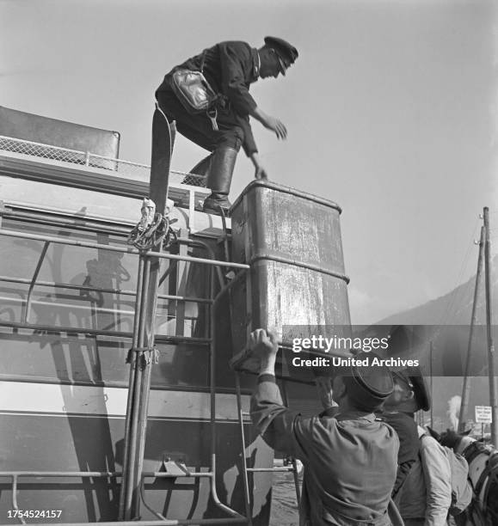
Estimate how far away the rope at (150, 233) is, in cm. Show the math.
Edge pixels: (128, 238), (177, 238)
Actual span ≈ 31.3 cm
Span in pixels = 177 - 128 = 49 px
Focal length ≈ 540 px
Distance = focal length * actual span / span in pixels = 540 * 31.3 / 49 = 344.9 cm
